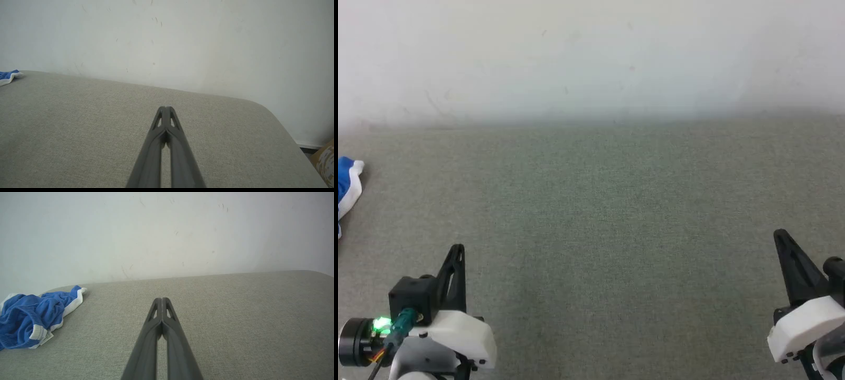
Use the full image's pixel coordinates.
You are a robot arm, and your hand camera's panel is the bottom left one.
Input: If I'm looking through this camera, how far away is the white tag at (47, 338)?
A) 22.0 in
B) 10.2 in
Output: B
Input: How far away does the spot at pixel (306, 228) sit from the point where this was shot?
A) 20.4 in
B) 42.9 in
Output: A
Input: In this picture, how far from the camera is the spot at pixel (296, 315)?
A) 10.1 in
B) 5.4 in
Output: A
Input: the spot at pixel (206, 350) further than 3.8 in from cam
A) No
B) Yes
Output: B
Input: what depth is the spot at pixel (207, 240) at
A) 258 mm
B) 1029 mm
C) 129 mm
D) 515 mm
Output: D
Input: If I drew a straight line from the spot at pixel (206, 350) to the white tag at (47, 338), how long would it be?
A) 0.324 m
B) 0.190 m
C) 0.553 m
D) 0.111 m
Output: A
